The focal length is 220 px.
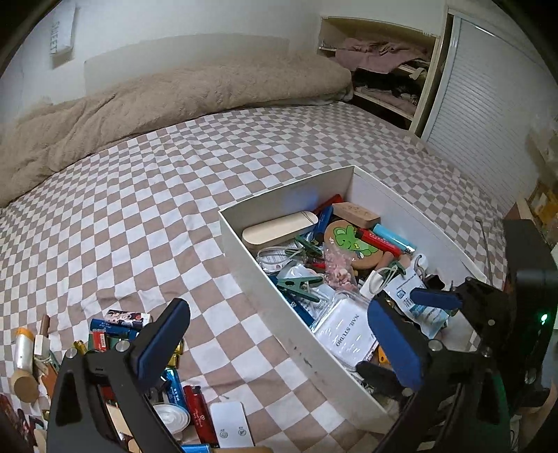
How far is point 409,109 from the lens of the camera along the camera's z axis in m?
0.85

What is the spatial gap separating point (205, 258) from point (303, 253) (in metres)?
0.15

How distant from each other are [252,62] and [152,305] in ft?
3.56

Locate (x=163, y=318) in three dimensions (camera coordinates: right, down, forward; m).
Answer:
(-0.054, 0.038, 0.088)

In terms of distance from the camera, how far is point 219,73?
2.212 ft

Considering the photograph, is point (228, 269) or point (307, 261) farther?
point (228, 269)

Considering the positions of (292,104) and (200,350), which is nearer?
(200,350)

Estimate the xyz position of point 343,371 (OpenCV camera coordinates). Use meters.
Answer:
(0.051, 0.103, 0.137)

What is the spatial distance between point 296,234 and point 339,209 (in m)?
0.09

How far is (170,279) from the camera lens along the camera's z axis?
0.966 feet

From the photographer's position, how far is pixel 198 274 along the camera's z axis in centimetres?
30.5

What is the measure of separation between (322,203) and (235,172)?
23.8cm

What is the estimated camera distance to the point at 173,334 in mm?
89

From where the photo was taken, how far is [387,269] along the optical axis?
25.7 centimetres

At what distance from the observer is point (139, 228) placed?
0.35 metres

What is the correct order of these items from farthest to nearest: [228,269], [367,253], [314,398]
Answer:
[228,269], [367,253], [314,398]

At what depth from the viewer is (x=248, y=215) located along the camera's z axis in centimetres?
27.8
